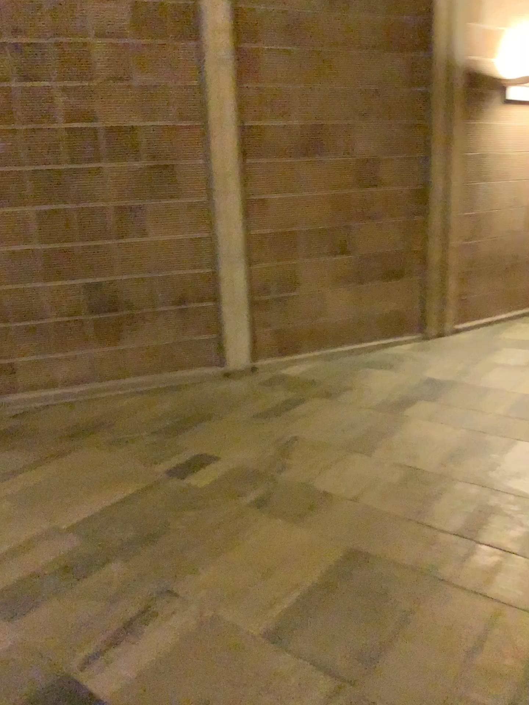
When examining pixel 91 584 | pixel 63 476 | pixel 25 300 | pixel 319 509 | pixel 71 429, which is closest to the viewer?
pixel 91 584

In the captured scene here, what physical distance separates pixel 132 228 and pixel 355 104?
6.68ft

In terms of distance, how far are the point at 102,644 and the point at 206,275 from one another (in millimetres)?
2929

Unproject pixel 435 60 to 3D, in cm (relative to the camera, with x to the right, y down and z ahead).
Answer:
(142, -235, 486)

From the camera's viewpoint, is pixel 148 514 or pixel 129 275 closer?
pixel 148 514

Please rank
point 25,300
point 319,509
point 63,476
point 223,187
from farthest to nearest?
point 223,187 → point 25,300 → point 63,476 → point 319,509

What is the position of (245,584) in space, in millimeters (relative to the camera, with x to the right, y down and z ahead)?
(-65, 865, 2125)

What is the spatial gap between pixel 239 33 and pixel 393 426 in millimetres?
2913

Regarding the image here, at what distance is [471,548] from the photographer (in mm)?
2275

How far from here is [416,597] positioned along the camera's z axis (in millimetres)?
2012

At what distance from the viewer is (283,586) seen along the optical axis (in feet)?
6.89

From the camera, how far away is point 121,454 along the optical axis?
3.27 m

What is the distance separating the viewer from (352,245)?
16.1ft

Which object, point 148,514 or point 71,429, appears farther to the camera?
point 71,429

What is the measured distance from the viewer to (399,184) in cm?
500

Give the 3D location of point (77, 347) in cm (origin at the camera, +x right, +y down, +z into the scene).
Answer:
(-133, 2, 421)

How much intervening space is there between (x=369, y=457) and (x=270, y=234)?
2.13m

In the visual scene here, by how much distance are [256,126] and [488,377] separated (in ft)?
8.14

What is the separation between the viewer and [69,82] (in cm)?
381

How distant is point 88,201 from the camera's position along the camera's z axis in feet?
13.2

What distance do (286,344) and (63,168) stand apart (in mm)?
2143

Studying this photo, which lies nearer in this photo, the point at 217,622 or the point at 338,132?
the point at 217,622

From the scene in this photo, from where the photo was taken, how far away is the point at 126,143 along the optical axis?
13.1 ft
